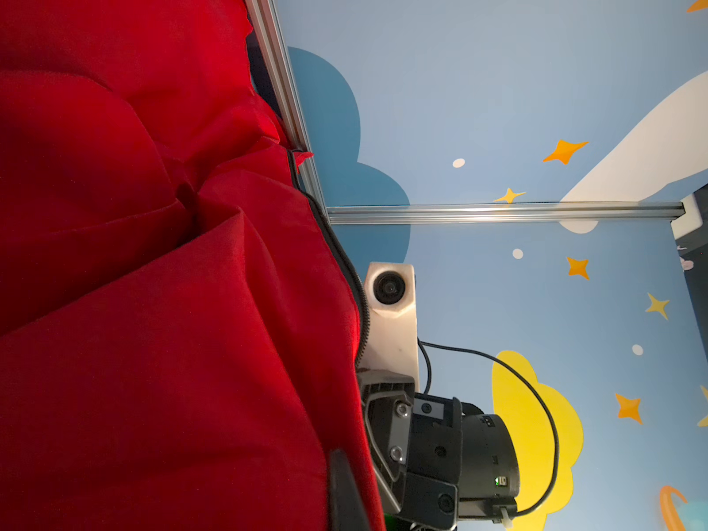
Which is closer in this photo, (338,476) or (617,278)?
(338,476)

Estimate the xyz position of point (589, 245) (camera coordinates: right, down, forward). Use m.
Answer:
(0.560, -0.040, 0.780)

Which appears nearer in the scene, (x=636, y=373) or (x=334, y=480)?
(x=334, y=480)

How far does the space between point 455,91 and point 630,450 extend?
0.729m

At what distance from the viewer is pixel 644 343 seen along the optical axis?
69.3cm

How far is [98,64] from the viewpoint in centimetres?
16.7

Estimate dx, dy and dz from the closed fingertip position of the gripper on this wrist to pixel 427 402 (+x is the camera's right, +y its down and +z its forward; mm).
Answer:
(55, 21, 95)

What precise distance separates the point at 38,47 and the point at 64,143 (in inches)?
2.11

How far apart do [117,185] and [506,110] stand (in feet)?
2.011

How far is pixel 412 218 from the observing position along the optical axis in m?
0.828

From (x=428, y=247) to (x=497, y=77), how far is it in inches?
14.56

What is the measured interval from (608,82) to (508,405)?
0.567 m

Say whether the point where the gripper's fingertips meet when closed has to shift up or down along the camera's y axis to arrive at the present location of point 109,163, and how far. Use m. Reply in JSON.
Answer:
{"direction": "up", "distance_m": 0.109}

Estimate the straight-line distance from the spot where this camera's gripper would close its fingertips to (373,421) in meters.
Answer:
0.074

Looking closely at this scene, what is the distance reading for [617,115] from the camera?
0.581m

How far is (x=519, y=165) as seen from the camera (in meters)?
0.695

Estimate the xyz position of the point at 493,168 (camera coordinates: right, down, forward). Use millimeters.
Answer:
(300, -192, 704)

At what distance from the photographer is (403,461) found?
14.9cm

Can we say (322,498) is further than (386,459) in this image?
No

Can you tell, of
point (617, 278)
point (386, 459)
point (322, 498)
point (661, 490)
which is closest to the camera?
point (322, 498)

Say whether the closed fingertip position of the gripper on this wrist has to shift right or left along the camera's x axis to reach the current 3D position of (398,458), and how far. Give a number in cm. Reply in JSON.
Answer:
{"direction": "right", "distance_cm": 3.2}

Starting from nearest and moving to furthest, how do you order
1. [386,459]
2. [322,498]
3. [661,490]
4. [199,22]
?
1. [322,498]
2. [386,459]
3. [199,22]
4. [661,490]

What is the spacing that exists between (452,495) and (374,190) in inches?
27.50

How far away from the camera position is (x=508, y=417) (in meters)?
0.653

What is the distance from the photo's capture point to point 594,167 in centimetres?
69.1

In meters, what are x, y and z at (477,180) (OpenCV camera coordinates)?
(0.281, -0.179, 0.740)

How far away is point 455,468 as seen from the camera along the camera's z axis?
15.7 centimetres
